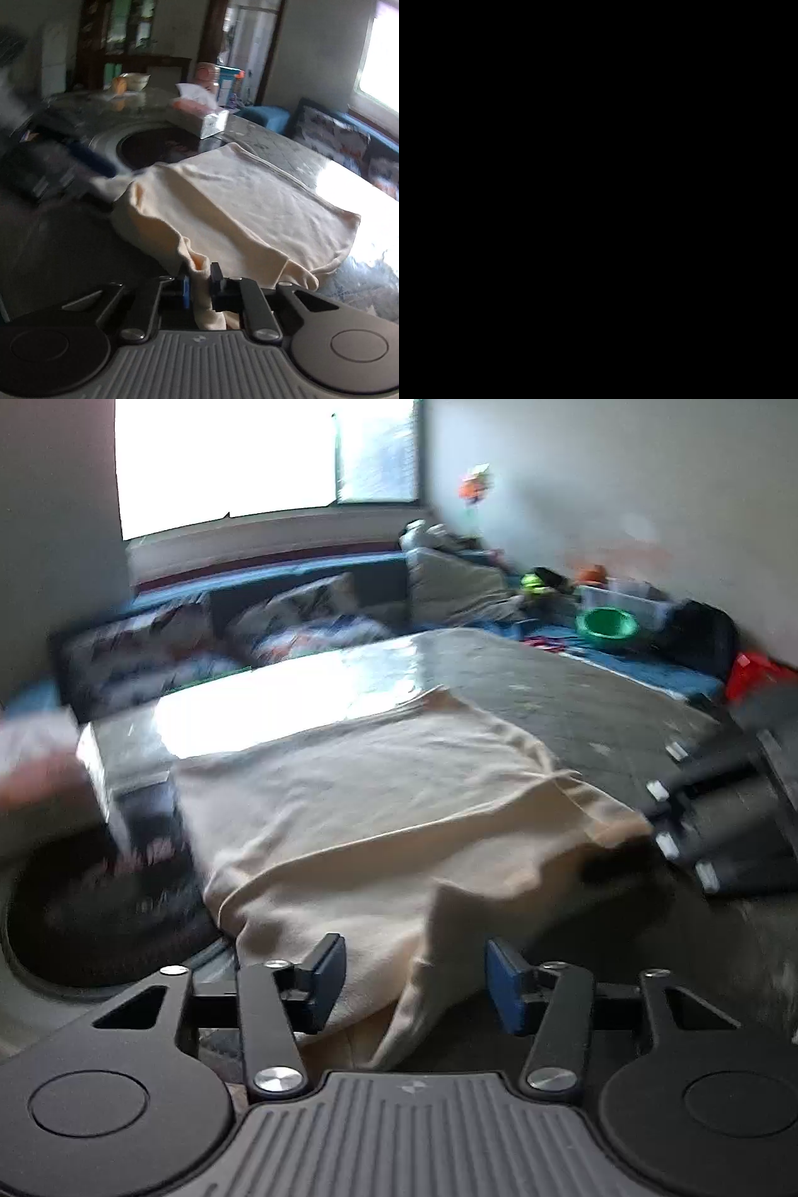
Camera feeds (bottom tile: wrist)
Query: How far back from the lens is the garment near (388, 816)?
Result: Approx. 12.2 in.
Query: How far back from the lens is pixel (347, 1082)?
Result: Approx. 2.3 in.
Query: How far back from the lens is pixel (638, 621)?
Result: Approx. 70.5 in.
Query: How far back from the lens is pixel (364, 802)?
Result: Approx. 12.8 in.
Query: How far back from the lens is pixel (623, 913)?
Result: Approx. 9.1 in.
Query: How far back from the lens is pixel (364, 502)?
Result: Approx. 107.1 in.
